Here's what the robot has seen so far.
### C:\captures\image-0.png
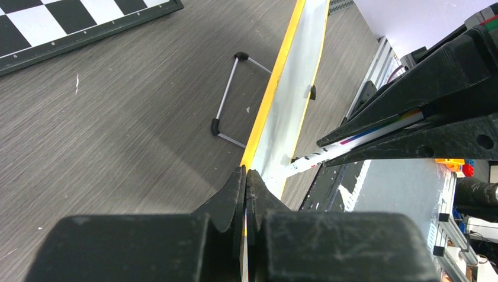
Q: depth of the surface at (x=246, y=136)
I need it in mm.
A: 420 mm
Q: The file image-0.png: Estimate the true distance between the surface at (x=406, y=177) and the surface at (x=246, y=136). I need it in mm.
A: 544 mm
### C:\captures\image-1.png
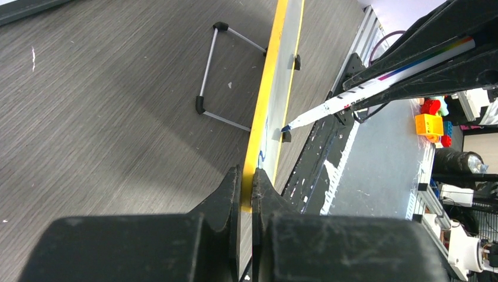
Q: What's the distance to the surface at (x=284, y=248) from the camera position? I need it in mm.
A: 32 mm
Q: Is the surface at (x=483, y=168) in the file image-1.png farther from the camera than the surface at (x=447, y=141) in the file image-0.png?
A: Yes
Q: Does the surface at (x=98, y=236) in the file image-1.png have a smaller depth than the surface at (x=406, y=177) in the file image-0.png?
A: Yes
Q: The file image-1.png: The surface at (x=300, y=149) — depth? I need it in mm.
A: 496 mm
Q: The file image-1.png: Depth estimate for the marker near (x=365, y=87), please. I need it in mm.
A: 166 mm
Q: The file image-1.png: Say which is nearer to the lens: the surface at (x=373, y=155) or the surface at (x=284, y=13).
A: The surface at (x=284, y=13)
